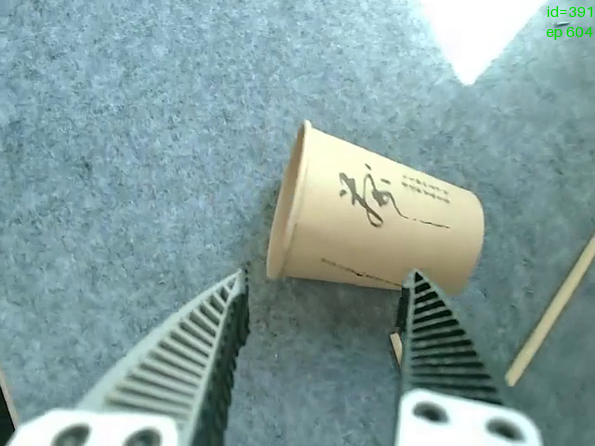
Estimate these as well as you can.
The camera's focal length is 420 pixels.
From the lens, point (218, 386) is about 9.3 cm away.
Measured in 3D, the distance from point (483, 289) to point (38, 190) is 22.7 cm.
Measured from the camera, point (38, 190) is 20.4 cm away.
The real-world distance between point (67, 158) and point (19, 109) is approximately 3.2 cm.
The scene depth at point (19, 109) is 20.2 cm.
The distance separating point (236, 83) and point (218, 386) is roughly 15.6 cm.
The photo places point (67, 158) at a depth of 20.4 cm.
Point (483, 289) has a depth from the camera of 22.0 cm.
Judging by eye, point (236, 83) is 20.8 cm from the camera.
